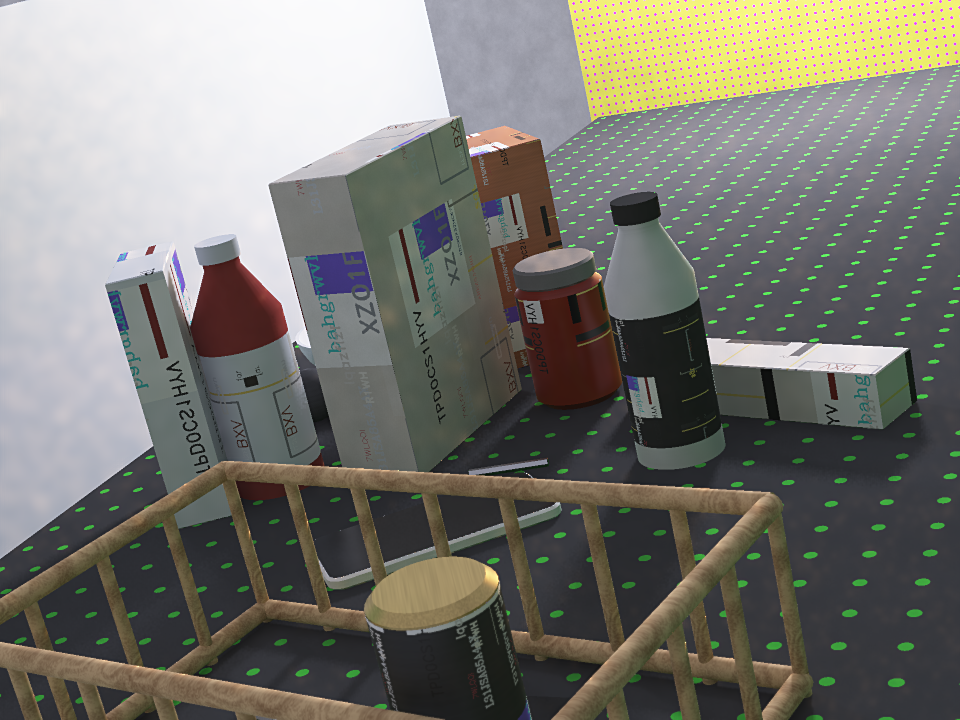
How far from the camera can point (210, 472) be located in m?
0.869

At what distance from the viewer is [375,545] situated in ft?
2.735

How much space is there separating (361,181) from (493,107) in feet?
9.946

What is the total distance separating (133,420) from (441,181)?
26.00 inches

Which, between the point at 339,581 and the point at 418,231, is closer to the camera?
the point at 339,581

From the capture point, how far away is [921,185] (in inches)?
59.88

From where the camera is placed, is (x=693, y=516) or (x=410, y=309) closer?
(x=693, y=516)

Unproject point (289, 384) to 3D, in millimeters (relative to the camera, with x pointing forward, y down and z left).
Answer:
(1085, 17, 133)

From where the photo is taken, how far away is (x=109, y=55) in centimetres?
164.7

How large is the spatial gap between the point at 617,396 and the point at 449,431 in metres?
0.131

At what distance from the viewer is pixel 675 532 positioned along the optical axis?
715 mm

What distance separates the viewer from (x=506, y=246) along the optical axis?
122.3 cm

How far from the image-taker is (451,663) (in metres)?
0.576

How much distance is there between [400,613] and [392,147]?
545 millimetres

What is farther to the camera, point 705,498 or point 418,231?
point 418,231

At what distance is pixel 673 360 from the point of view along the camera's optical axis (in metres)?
0.967

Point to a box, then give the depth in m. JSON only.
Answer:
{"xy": [812, 382], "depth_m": 1.000}

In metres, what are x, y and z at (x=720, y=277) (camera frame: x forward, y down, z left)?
(1.372, -0.073, -0.213)
